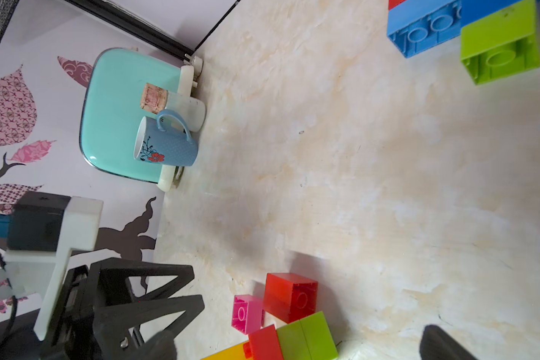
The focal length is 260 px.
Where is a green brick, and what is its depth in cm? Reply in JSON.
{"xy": [501, 40], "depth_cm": 13.1}
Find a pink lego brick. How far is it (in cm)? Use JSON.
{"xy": [247, 315], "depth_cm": 27.2}
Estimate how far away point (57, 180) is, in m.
0.598
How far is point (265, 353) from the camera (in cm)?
16.7
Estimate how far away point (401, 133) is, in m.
0.198
